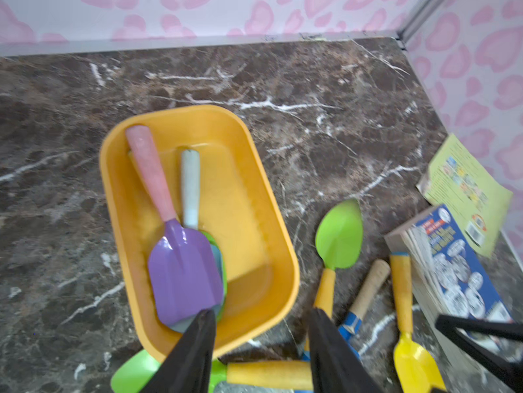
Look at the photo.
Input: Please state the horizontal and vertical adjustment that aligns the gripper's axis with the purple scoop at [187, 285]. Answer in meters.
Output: The gripper should go 0.082 m left and 0.106 m down.
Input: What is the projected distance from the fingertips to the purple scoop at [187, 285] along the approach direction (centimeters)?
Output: Roughly 11.4 cm ahead of the tips.
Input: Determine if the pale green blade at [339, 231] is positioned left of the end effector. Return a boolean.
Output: False
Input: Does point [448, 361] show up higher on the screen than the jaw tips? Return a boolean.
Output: False.
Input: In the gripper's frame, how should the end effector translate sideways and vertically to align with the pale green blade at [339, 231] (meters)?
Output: You'd move 0.119 m right and 0.108 m down.
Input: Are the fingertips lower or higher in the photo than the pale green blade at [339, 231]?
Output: In the photo, the fingertips appear lower than the pale green blade at [339, 231].
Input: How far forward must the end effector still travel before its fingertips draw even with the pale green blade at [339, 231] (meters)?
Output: Around 0.212 m forward.
